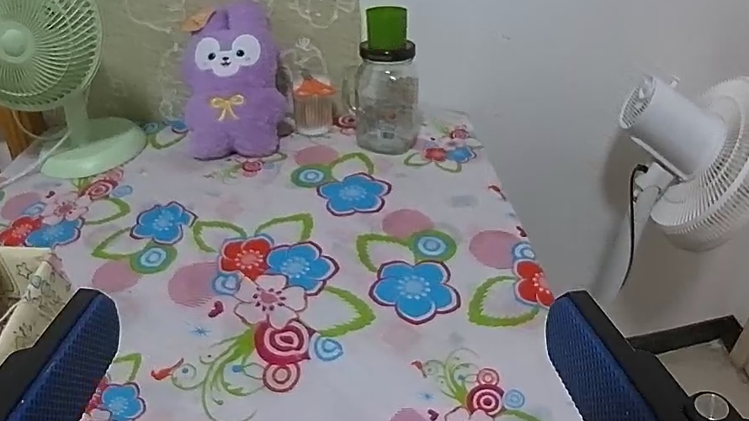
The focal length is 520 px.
If the white fan were shoved sideways into the purple plush toy, which side of the white fan would take the hit, right or left, as the camera sees it?
Left.

Panning which way, left or right, would be sensible if you want the white fan centred in the shot?
Right.

Could the gripper sweep through the whole left half of the photo and hit the purple plush toy?
Yes.

